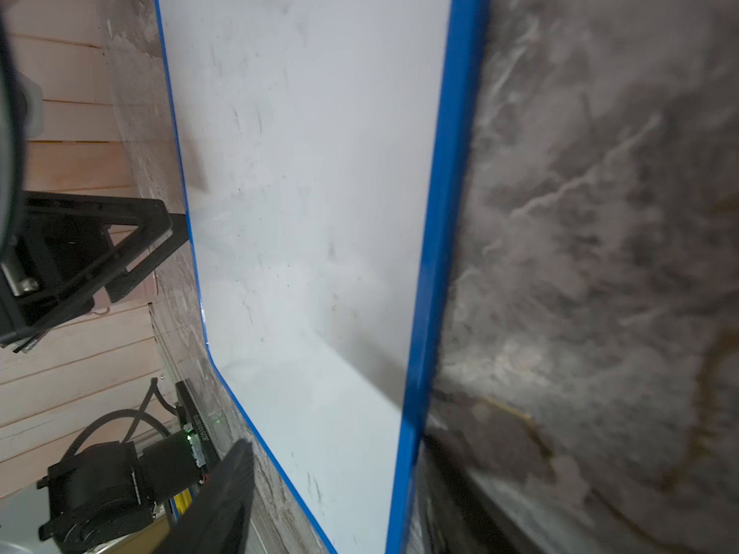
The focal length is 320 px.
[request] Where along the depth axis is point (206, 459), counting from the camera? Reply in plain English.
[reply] Point (206, 459) sits 35.2 cm from the camera.
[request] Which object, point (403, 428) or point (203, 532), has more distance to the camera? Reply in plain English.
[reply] Comparing point (203, 532) and point (403, 428), the more distant object is point (403, 428).
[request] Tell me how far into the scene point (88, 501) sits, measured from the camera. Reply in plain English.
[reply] Point (88, 501) is at a depth of 26.9 cm.
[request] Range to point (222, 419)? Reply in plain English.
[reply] Along the camera's viewing axis, point (222, 419) is 29.7 cm out.
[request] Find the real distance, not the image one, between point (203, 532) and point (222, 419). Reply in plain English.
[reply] The segment joining point (203, 532) and point (222, 419) has a length of 27.7 cm.
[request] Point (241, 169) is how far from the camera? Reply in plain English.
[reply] Seen from the camera, point (241, 169) lies at a depth of 14.1 cm.
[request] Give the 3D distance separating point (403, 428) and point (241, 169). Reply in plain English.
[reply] distance from point (403, 428) to point (241, 169) is roughly 11.9 cm
